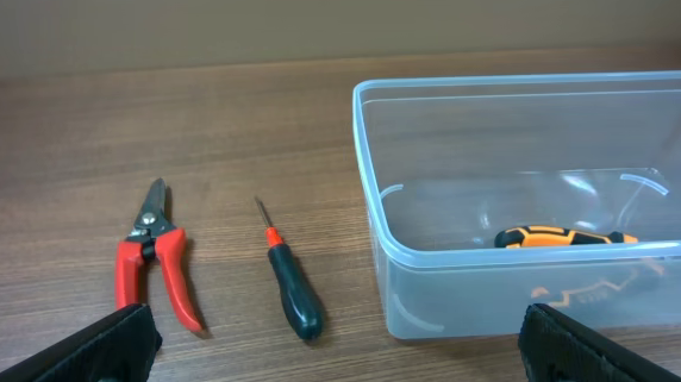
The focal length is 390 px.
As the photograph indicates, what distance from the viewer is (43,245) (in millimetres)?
311

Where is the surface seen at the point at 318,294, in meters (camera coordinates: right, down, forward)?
(-0.016, 0.074, 0.277)

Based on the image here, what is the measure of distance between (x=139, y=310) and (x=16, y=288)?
0.274 metres

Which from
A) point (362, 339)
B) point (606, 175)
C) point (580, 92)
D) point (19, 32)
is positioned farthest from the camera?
point (19, 32)

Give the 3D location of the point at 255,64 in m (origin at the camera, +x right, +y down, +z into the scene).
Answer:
(-0.127, -0.188, 0.573)

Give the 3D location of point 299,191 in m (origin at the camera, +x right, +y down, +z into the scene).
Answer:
(-0.038, 0.000, 0.361)

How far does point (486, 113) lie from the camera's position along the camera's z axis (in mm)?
327

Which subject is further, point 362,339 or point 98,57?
point 98,57

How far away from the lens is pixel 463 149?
34.9 cm

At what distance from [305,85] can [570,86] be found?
321mm

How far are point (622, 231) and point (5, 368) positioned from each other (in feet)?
1.493

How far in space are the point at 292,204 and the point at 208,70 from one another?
1.050 feet

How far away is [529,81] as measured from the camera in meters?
0.312

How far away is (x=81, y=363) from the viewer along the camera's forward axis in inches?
2.74

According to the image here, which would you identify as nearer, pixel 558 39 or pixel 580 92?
pixel 580 92

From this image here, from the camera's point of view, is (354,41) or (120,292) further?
(354,41)

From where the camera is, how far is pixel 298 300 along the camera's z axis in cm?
25.2

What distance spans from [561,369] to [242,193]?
1.027ft

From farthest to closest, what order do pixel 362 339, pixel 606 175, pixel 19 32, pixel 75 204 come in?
1. pixel 19 32
2. pixel 606 175
3. pixel 75 204
4. pixel 362 339

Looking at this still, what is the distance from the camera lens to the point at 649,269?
0.193 m

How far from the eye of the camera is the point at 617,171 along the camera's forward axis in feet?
1.240

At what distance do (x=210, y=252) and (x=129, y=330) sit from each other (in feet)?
0.753

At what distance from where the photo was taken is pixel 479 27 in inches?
23.23
